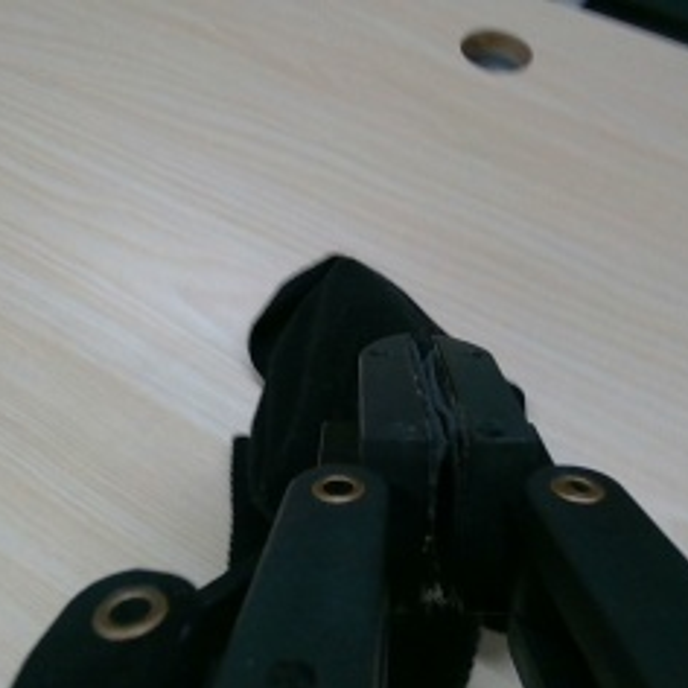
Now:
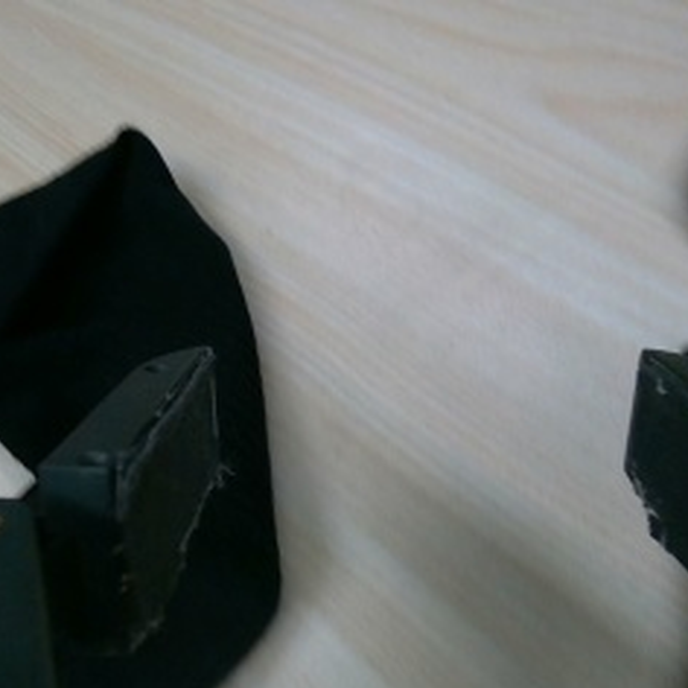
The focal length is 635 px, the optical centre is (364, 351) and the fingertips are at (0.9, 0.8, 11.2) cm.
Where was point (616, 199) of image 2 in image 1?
[213, 353]
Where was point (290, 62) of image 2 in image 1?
[20, 258]
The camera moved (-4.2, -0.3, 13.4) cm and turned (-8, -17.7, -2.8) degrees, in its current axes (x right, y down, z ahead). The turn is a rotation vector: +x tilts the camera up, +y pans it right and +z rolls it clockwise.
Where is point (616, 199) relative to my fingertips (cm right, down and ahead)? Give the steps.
Match in image 1: (213, 353)
Lens distortion: small
Without the rotation = (213, 353) rotated by (8, 17.7, 2.8) degrees = (414, 262)
Shift in x = 414 - 616 = -202 px
Pixels from centre = 414 - 364 = 50 px
Depth = (focal length × move right - pixels from centre × move ahead) / shift = (635 × (-4.2) - 50 × 13.4) / (-202) = (-2667 - 670) / (-202) = -3337 / (-202) = 16.5 cm
Right of the camera = (x - centre x) × depth / focal length = (616 - 364) × 16.5 / 635 = 6.5 cm
Down from the camera = (y - centre y) × depth / focal length = (199 - 351) × 16.5 / 635 = -3.9 cm
From the fingertips = (right, down, depth) - fingertips = (6.5, -3.9, 16.5) - (0.9, 0.8, 11.2) = (5.6, -4.7, 5.3) cm
Between the fingers? no
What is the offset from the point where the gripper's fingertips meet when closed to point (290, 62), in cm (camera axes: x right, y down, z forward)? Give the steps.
Match in image 1: (20, 258)
Lens distortion: small
Without the rotation = (20, 258) rotated by (8, 17.7, 2.8) degrees = (244, 168)
Shift in y = 168 - 62 = 106 px
Pixels from centre = 168 - 351 = -183 px
Depth = (focal length × move down - pixels from centre × move ahead) / shift = (635 × (-0.3) - (-183) × 13.4) / 106 = (-190.5 - (-2452.2)) / 106 = 2261.7 / 106 = 21.3 cm
Right of the camera = (x - centre x) × depth / focal length = (290 - 364) × 21.3 / 635 = -2.5 cm
Down from the camera = (y - centre y) × depth / focal length = (62 - 351) × 21.3 / 635 = -9.7 cm
From the fingertips = (right, down, depth) - fingertips = (-2.5, -9.7, 21.3) - (0.9, 0.8, 11.2) = (-3.4, -10.5, 10.1) cm
Between the fingers? no
